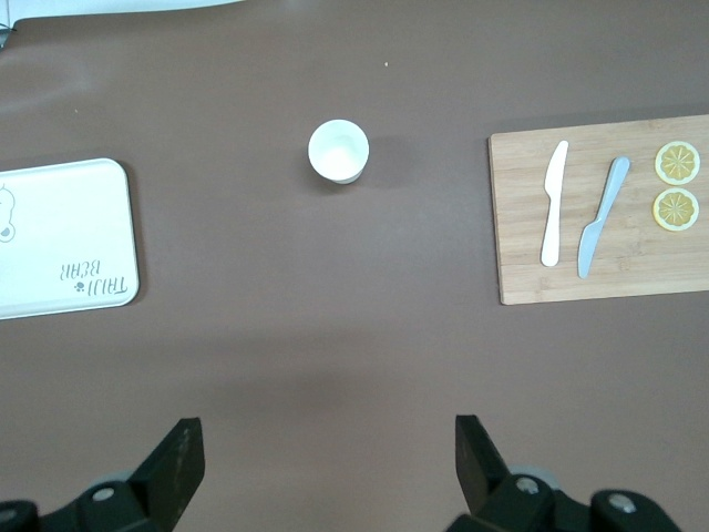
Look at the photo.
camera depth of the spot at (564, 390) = 60.5 centimetres
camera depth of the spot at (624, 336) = 59.9 centimetres
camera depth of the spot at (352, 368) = 62.3 centimetres
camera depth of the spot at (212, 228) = 63.2 centimetres
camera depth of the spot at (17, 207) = 64.7 centimetres
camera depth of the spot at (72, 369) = 64.7 centimetres
